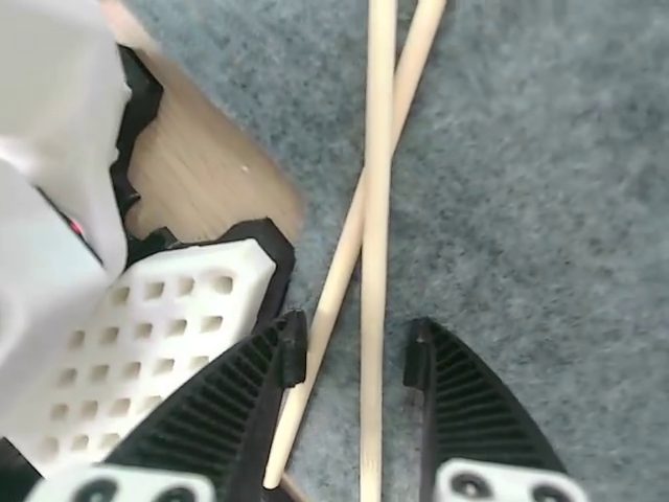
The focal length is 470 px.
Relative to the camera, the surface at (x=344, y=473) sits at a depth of 15.4cm.
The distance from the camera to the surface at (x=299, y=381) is 12.3cm.
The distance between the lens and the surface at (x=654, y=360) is 11.8cm.
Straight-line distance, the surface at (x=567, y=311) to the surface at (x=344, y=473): 8.7cm.
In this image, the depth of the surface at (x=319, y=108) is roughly 12.8cm.
